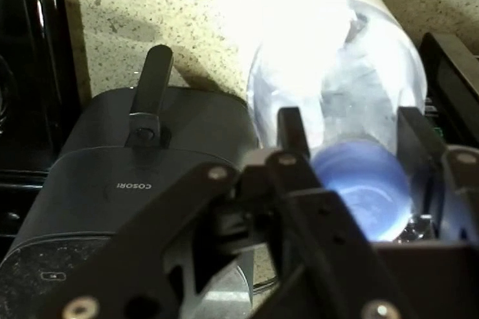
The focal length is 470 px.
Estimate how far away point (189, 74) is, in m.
0.667
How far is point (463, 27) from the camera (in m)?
0.644
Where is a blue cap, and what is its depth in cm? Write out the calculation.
Position in the image: (356, 168)
Edges: (336, 143), (404, 226)
Span in pixels = sqrt((404 - 336)^2 + (226 - 143)^2) = 107 px
Actual span: about 3.4 cm
Distance from the camera = focal length * actual span / span in pixels = 470 * 3.4 / 107 = 14.9 cm
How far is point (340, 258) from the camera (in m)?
0.083
